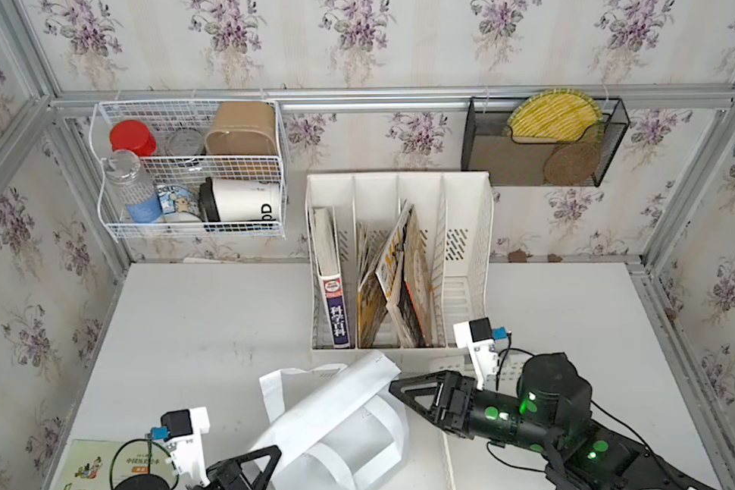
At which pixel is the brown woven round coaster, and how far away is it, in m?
(565, 164), 0.988 m
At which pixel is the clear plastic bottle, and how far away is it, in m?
(133, 193), 0.929 m
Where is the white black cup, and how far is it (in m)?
(223, 200), 0.951 m
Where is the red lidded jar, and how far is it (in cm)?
(134, 135), 93.0 cm
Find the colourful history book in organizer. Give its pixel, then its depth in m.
(416, 308), 0.963 m
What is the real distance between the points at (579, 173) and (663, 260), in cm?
38.5
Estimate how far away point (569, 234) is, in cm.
123.4
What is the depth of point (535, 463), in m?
0.92
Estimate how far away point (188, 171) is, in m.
0.96
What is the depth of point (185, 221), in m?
0.96
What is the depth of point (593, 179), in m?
1.04
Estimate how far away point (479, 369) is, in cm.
66.4
